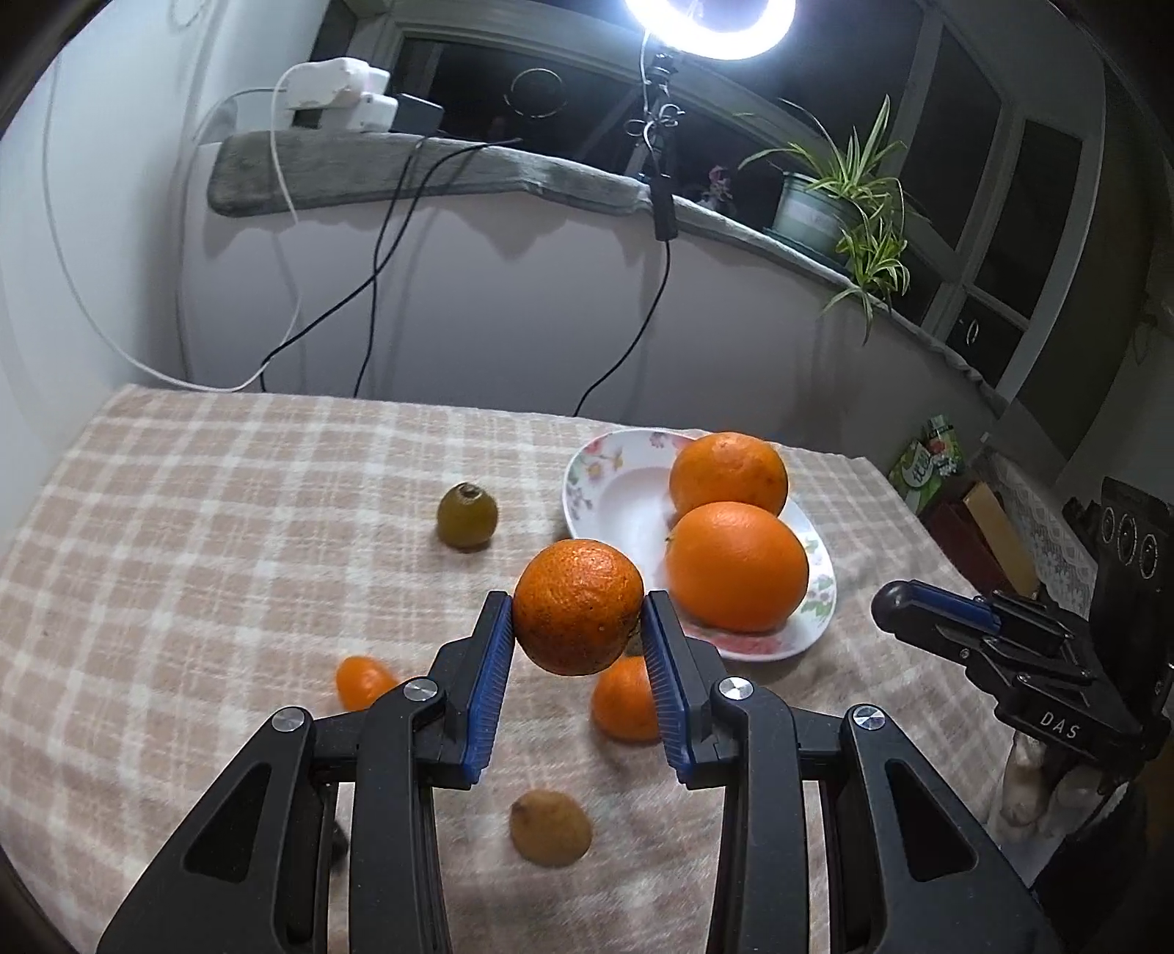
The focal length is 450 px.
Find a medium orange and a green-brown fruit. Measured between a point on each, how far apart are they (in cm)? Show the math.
Medium orange: at (735, 564), depth ≈ 19.4 cm
Green-brown fruit: at (467, 514), depth ≈ 21.7 cm
Difference across the image ≈ 12.8 cm
Depth difference = 21.7 − 19.4 = 2.3 cm
Straight-line distance = √(difference across the image² + depth difference²) = √(12.8² + 2.3²) = 13.0 cm
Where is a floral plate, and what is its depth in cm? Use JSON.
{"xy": [617, 501], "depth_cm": 27.1}
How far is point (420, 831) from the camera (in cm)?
4.6
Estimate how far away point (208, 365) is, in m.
0.360
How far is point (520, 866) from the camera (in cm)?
11.7
